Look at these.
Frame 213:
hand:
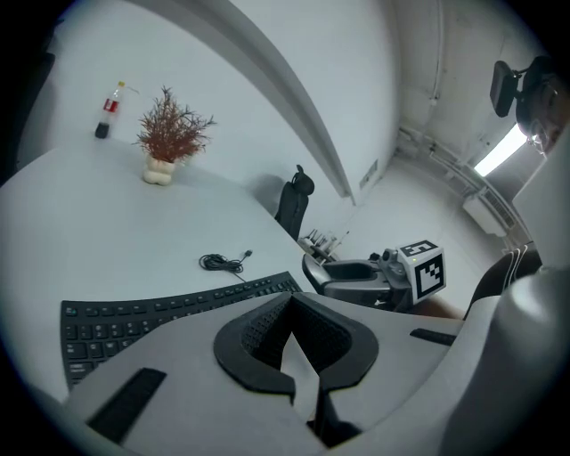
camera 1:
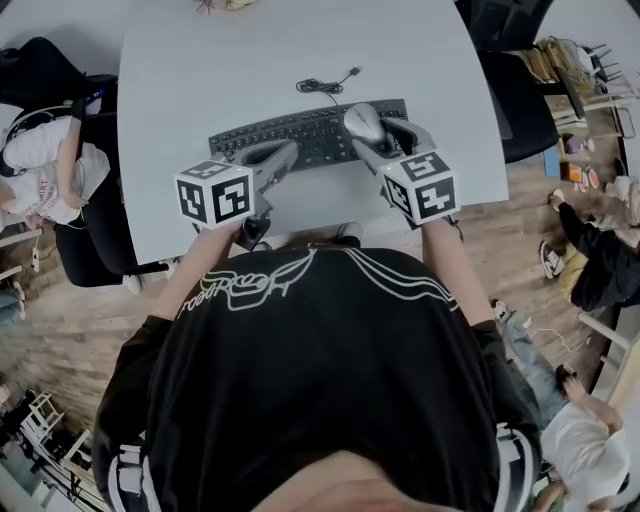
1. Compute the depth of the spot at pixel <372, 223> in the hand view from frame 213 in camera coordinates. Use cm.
Approximately 256.0 centimeters
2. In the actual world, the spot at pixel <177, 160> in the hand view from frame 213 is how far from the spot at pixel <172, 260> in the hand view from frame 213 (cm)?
Approximately 33.1 centimeters
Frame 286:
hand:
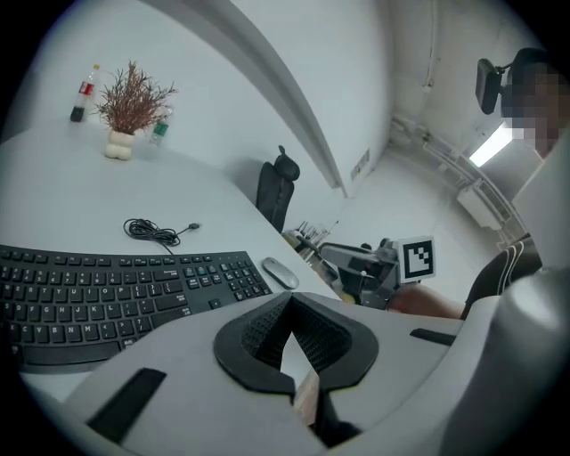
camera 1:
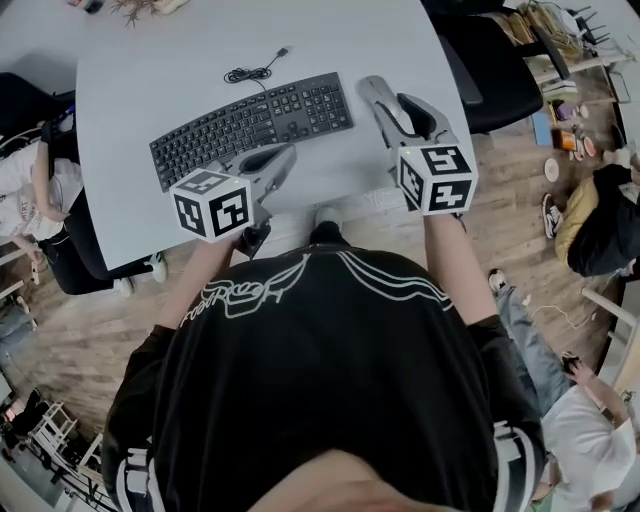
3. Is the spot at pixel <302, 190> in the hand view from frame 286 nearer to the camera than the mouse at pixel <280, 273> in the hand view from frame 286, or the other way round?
The mouse at pixel <280, 273> in the hand view from frame 286
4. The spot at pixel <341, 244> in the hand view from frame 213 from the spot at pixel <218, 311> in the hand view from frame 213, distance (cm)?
Approximately 306.2 centimeters
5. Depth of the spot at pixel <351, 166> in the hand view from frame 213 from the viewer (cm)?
Approximately 148.4 centimeters
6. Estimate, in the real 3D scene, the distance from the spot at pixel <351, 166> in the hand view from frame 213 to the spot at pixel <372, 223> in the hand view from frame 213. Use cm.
Approximately 160.0 centimeters
